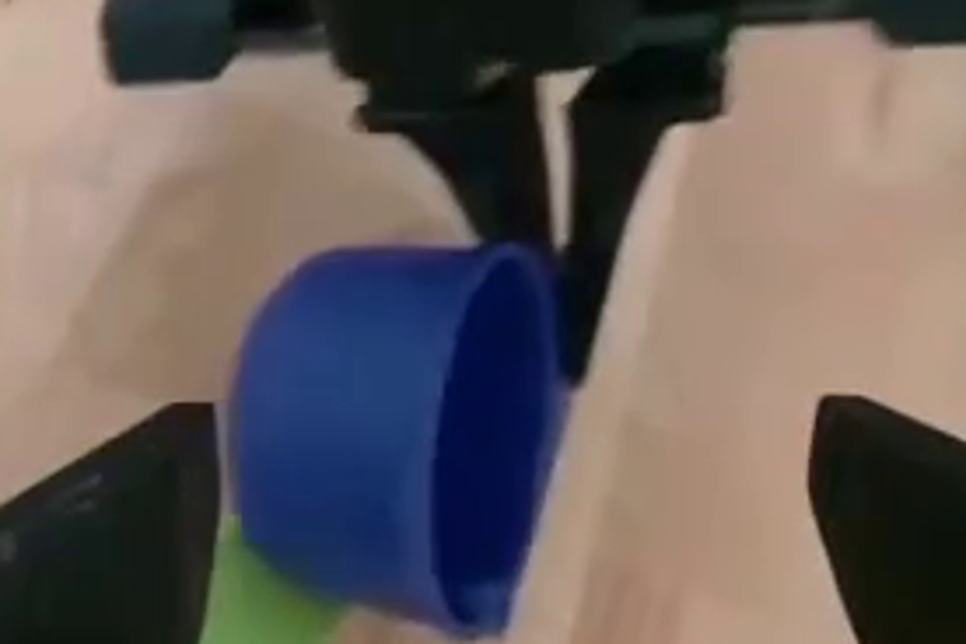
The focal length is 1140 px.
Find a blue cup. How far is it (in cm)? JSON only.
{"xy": [397, 393], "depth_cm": 19.7}
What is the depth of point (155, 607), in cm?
8.7
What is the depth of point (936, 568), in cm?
8.5
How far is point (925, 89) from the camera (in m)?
0.395
